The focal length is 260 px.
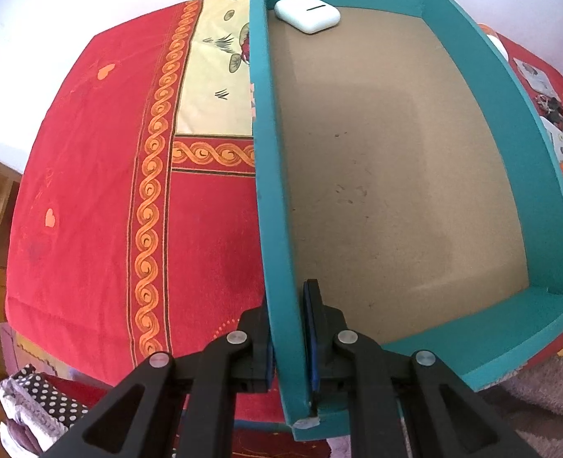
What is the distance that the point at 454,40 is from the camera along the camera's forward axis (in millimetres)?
178

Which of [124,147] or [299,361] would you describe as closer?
[299,361]

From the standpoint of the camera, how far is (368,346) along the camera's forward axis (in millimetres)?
72

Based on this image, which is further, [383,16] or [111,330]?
[383,16]

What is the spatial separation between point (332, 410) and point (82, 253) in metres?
0.21

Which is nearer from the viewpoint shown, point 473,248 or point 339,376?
point 339,376

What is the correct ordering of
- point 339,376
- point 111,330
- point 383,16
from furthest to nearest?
point 383,16, point 111,330, point 339,376

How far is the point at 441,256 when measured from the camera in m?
0.16

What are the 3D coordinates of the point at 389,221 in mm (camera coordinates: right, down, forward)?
(74, -5, 164)

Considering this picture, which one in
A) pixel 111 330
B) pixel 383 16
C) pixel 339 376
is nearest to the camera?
pixel 339 376

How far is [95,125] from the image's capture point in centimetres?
18.3

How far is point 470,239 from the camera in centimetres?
15.9

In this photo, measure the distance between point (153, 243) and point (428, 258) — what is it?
0.19m

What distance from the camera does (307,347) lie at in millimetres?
86

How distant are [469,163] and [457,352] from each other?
15.3cm

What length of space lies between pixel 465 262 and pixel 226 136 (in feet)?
0.67

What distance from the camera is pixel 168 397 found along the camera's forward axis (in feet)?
0.19

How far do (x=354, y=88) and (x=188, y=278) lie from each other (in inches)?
7.73

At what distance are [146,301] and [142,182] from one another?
0.09 m

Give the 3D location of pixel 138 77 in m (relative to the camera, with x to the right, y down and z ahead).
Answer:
(-0.143, -0.148, 0.191)

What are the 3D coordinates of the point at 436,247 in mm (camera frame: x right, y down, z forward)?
(111, 14, 159)

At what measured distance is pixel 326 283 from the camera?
158mm

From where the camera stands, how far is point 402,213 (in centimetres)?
16.5
